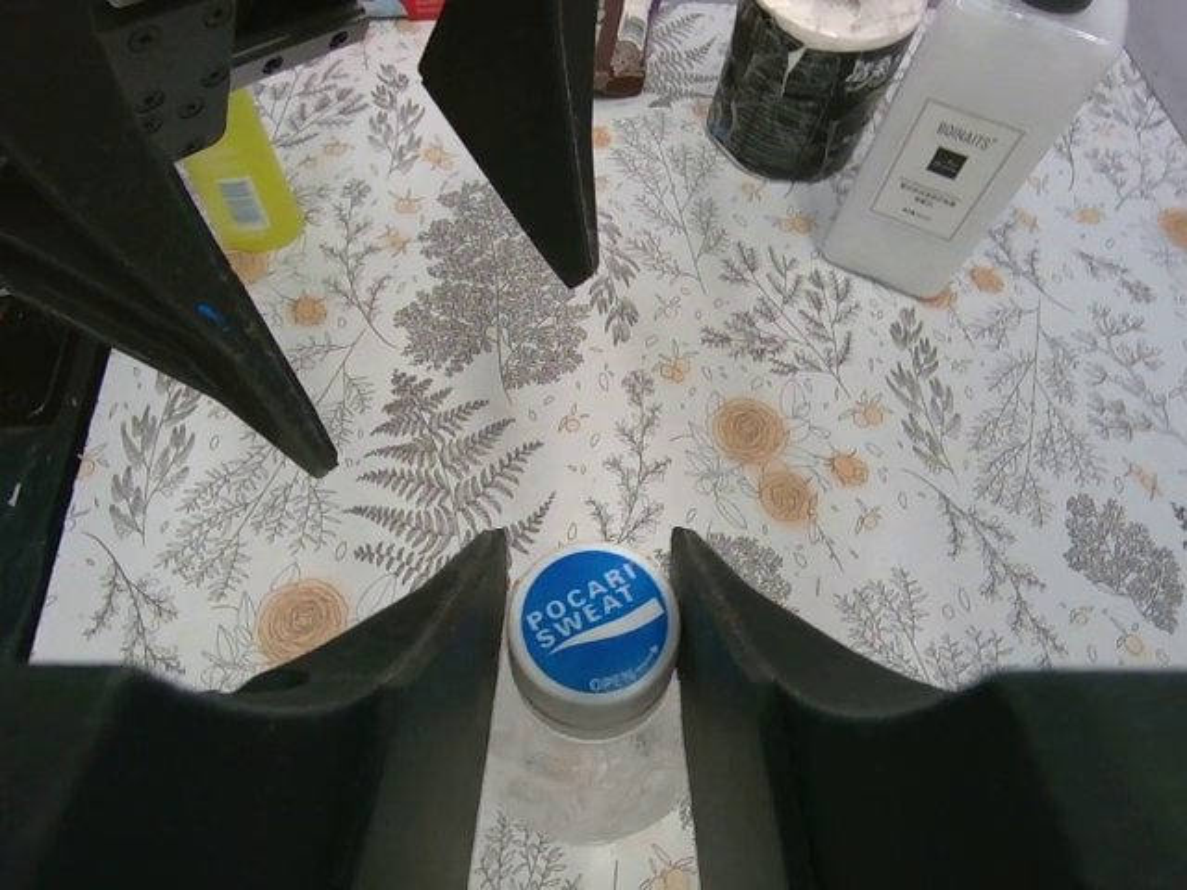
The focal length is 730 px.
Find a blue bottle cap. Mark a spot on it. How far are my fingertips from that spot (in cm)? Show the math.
Where the fingertips would meet: at (587, 547), depth: about 14.9 cm
Blue bottle cap: at (596, 612), depth: about 12.2 cm
Forward = object depth - fingertip depth = 12.2 - 14.9 = -2.7 cm
Right of the fingertips: about 0.2 cm
Down from the fingertips: about 0.8 cm
Straight-line distance = sqrt(forward^2 + right^2 + down^2) = sqrt((-2.7)^2 + 0.2^2 + 0.8^2) = 2.8 cm
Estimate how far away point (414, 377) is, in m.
0.39
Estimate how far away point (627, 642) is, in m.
0.12
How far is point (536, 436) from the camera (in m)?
0.38
